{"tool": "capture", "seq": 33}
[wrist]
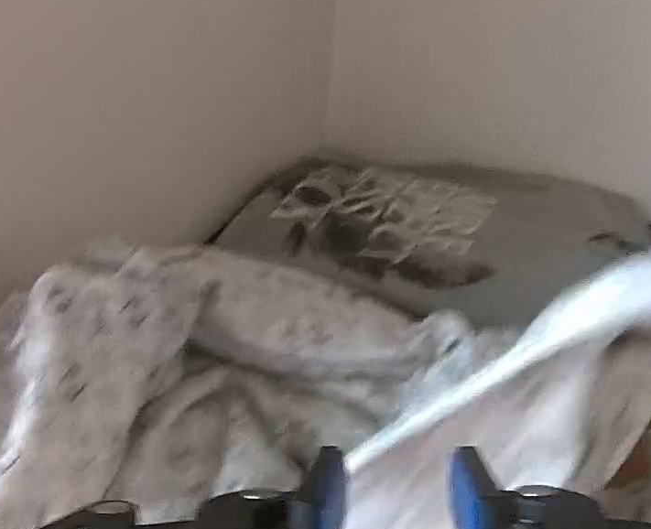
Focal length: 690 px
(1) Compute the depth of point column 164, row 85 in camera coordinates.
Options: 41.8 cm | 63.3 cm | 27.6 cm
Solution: 41.8 cm
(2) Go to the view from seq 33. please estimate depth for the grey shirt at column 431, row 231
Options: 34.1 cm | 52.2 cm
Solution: 52.2 cm
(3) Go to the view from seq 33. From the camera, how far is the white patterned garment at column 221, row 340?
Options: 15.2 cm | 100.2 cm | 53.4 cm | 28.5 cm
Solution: 28.5 cm
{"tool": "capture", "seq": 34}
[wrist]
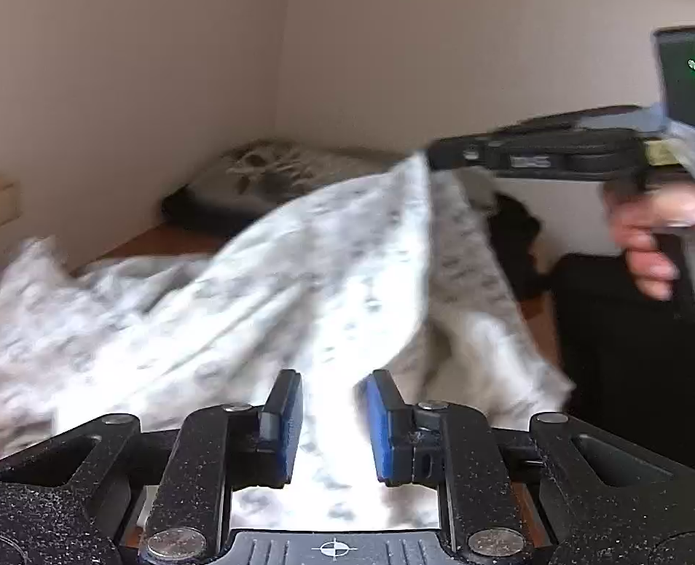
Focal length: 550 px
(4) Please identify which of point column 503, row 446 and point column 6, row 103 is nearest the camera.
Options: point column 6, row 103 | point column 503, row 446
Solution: point column 503, row 446
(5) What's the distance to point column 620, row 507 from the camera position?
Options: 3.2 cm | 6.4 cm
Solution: 6.4 cm
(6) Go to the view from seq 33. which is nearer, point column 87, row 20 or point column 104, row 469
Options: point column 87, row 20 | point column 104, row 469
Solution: point column 104, row 469
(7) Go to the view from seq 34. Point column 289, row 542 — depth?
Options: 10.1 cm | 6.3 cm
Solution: 6.3 cm
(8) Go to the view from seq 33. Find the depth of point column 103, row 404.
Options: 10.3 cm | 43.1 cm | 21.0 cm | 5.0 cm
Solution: 21.0 cm
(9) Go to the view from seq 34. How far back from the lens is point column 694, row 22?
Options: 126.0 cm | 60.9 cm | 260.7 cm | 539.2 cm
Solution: 60.9 cm
